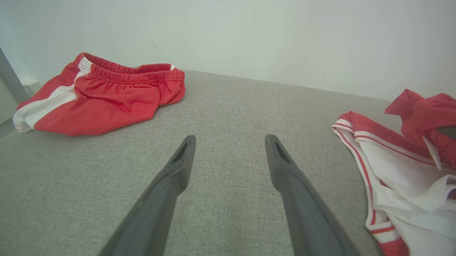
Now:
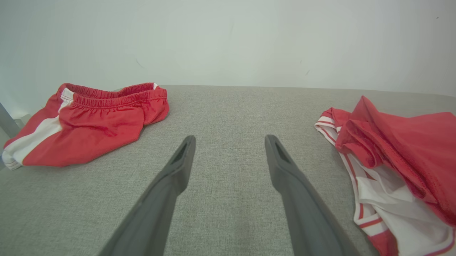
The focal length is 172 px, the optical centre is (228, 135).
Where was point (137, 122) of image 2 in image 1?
[153, 101]
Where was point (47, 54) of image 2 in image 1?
[63, 24]
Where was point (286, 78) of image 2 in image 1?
[302, 77]
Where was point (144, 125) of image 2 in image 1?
[159, 105]
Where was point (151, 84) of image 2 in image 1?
[169, 65]
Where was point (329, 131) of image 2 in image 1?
[346, 134]
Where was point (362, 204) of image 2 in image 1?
[375, 210]
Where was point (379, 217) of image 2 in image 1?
[391, 224]
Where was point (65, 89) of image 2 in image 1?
[83, 58]
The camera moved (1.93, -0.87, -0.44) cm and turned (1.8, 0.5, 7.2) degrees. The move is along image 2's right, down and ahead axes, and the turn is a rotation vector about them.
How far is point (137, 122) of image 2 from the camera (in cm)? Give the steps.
Same point in image 1: (153, 101)
Lens distortion: small
With the camera's turn undone = (153, 101) rotated by (-1.8, -0.5, -7.2) degrees = (148, 116)
Disparity in x = 148 - 137 = 11 px
Pixels from centre = 148 - 228 = -80 px
Depth = (focal length * move right - pixels from centre * move ahead) / disparity = (172 * 1.93 - (-80) * (-0.44)) / 11 = (331.96 - 35.2) / 11 = 296.76 / 11 = 27.0 cm
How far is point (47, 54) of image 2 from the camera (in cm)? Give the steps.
Same point in image 1: (63, 24)
Lens distortion: too large to triangulate
Depth ≈ 57.4 cm
